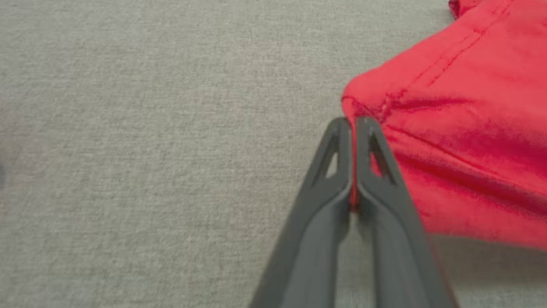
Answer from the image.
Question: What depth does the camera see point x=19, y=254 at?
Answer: 16.7 centimeters.

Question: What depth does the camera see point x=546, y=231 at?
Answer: 13.1 centimeters.

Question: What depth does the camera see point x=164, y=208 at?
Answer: 17.7 centimeters.

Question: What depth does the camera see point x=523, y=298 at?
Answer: 14.8 centimeters.

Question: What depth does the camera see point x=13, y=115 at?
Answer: 21.2 centimeters.

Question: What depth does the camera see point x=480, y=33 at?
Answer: 21.5 centimeters.

